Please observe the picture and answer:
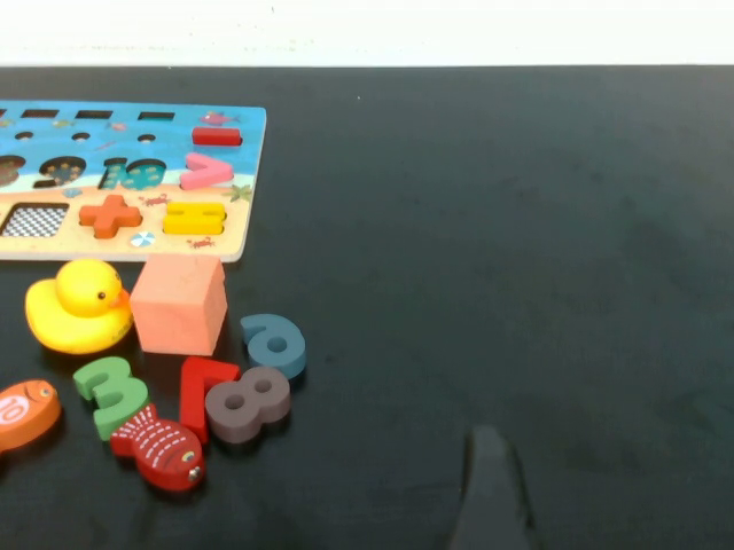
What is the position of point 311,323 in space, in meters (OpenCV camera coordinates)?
(-0.022, 0.020, 0.331)

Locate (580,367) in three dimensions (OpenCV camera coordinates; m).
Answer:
(0.101, 0.039, 0.317)

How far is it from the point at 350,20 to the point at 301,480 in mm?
392

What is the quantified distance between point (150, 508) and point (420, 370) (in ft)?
0.412

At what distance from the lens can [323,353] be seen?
1.041ft

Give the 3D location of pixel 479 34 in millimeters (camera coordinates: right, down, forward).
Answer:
(97, -198, 556)

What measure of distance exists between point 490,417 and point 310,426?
75mm

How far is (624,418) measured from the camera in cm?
29.7

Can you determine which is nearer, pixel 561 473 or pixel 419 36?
pixel 561 473

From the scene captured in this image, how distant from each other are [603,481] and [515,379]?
56 millimetres

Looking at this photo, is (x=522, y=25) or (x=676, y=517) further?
(x=522, y=25)

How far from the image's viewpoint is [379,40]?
553mm

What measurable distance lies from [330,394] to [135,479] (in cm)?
8.4

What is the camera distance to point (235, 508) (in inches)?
10.30

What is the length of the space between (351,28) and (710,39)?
0.293m

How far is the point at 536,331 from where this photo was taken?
0.333 metres

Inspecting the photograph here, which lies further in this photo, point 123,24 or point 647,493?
point 123,24

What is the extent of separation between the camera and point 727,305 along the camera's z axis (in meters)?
0.352

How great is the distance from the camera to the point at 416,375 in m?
0.310

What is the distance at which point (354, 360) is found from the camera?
315mm

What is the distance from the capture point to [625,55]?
0.574 m
